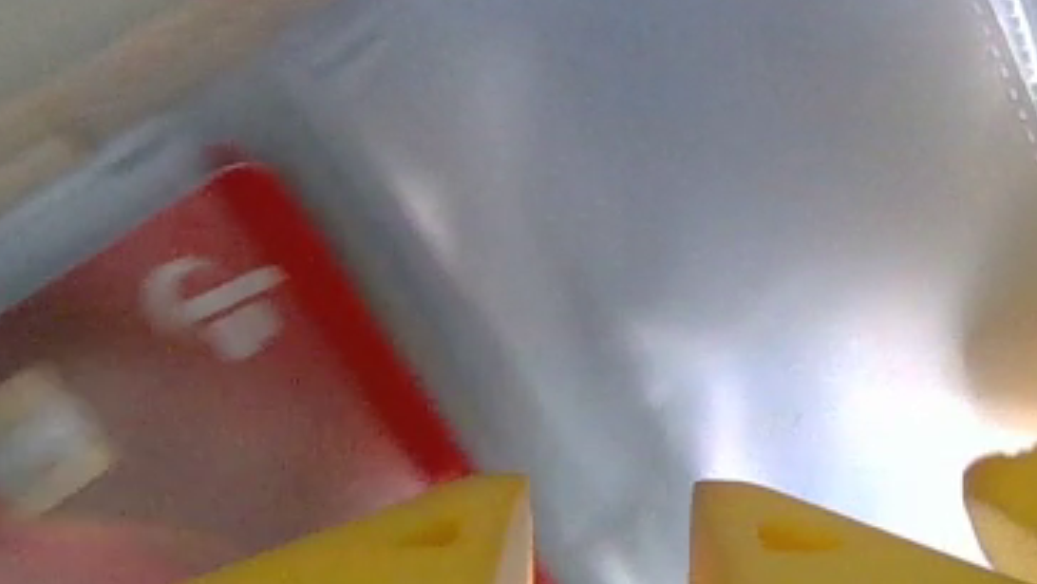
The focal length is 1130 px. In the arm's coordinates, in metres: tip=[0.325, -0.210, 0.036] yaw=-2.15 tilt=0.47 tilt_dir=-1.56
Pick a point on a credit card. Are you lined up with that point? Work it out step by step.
Credit card: pixel (49, 491)
Going straight down, the gripper lands at: (547, 450)
Error right in the image ≈ -0.044 m
Error up in the image ≈ 0.001 m
Image right, in the arm's axes = (cos(yaw), sin(yaw)) = (cos(-2.15), sin(-2.15)) = (-0.547, -0.837)
Image up, in the arm's axes = (-sin(yaw), cos(yaw)) = (0.837, -0.547)
Move = error right · image right + error up · image up = -0.044 · (-0.547, -0.837) + 0.001 · (0.837, -0.547) = (0.025, 0.036) m
Target = tip + move = (0.325, -0.210) + (0.025, 0.036) = (0.350, -0.174) m
Distance to move = √(0.025² + 0.036²) = 0.044 m
Lined up (within 0.02 m)? 0.044 ≥ 0.02, so no
